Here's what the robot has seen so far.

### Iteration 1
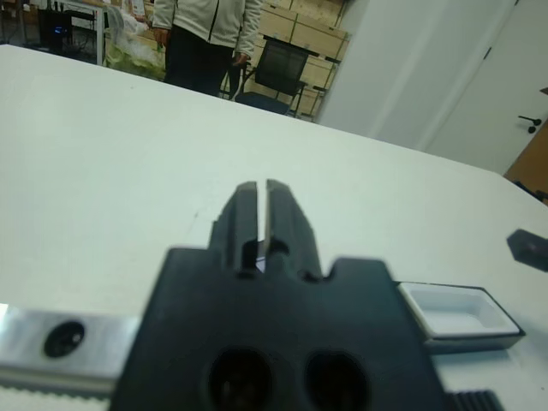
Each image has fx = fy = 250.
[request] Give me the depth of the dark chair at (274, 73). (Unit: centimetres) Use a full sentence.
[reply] The camera is separated from the dark chair at (274, 73) by 239.9 cm.
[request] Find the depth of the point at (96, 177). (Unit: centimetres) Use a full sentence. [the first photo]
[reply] Judging by eye, the point at (96, 177) is 26.1 cm from the camera.
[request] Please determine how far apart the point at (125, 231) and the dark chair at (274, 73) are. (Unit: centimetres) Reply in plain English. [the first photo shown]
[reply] Straight-line distance, the point at (125, 231) to the dark chair at (274, 73): 255.8 cm.

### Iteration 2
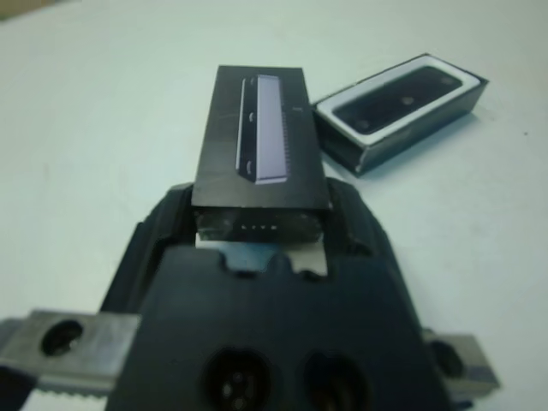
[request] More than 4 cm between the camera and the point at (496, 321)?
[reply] yes
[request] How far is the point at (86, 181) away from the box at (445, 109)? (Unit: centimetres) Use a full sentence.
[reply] The straight-line distance between the point at (86, 181) and the box at (445, 109) is 22.1 cm.
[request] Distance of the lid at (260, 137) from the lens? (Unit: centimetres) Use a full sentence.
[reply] The camera's distance to the lid at (260, 137) comes out to 11.6 cm.
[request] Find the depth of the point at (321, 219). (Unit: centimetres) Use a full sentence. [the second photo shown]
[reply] From where the picture was taken, the point at (321, 219) is about 9.7 cm away.
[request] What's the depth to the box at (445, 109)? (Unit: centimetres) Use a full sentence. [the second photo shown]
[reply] Judging by eye, the box at (445, 109) is 14.3 cm from the camera.
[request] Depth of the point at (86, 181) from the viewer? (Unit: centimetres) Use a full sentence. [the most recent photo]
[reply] Along the camera's viewing axis, the point at (86, 181) is 16.1 cm out.
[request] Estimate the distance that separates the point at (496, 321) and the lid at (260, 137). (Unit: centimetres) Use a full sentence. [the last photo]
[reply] The direct distance between the point at (496, 321) and the lid at (260, 137) works out to 11.6 cm.
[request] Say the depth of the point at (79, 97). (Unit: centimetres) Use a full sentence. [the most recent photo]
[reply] Measured from the camera, the point at (79, 97) is 23.0 cm away.
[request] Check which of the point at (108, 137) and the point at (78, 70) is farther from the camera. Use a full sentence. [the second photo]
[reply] As for the point at (108, 137) and the point at (78, 70), the farther away is the point at (78, 70).
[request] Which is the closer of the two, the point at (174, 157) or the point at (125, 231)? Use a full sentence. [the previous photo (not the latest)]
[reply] Between the point at (174, 157) and the point at (125, 231), the one closer to the camera is the point at (125, 231).
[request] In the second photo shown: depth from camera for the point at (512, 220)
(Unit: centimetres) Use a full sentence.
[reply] From where the picture was taken, the point at (512, 220) is about 11.2 cm away.
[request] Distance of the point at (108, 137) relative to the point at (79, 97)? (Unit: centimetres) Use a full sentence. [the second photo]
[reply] In the real scene, the point at (79, 97) and the point at (108, 137) are separated by 8.5 cm, point to point.
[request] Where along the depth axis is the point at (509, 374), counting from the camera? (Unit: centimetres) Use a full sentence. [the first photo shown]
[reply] Judging by eye, the point at (509, 374) is 17.6 cm from the camera.
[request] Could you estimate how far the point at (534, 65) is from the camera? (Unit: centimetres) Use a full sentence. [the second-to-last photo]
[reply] Judging by eye, the point at (534, 65) is 175.4 cm from the camera.
